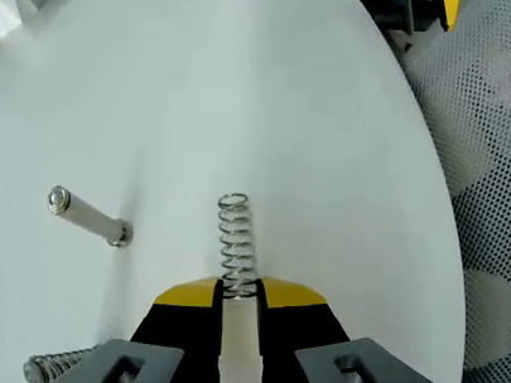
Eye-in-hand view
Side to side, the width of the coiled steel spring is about 0.7 inches.
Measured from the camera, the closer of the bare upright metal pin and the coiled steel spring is the bare upright metal pin.
